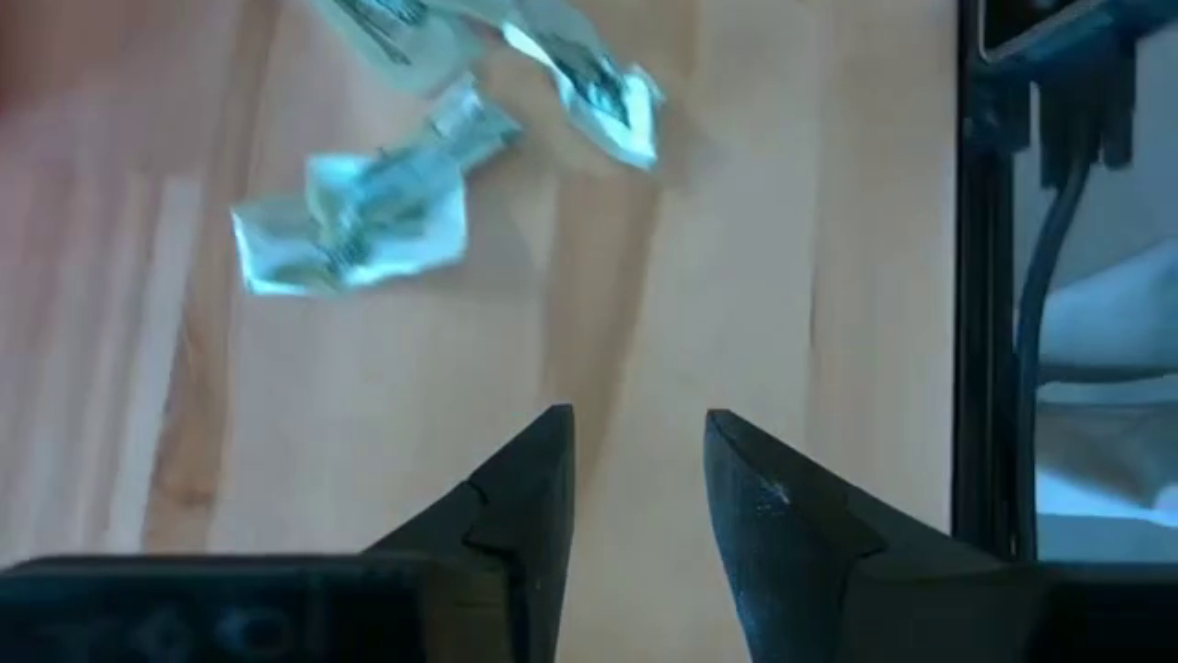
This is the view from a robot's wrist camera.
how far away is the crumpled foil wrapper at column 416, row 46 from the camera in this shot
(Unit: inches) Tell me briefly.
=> About 6.6 inches from the camera.
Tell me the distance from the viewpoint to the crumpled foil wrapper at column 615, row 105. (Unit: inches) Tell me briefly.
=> It's 6.8 inches away.
